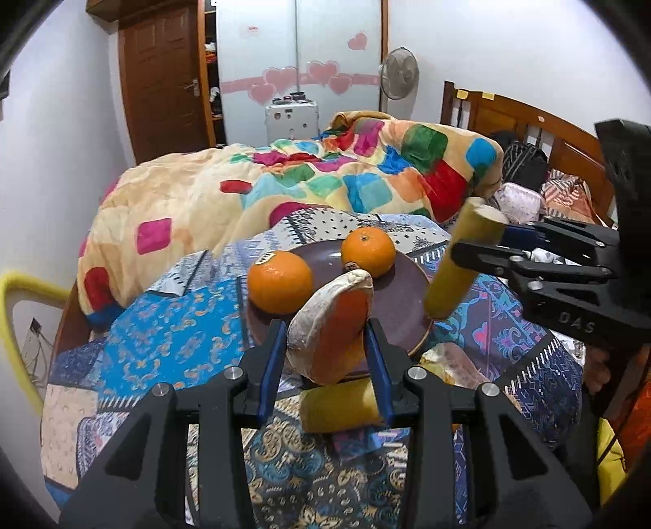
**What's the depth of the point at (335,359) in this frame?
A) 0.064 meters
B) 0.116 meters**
B

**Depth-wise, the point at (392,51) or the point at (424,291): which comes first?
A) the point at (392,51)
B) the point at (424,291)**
B

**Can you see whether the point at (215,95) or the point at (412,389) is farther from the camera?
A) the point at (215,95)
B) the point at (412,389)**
A

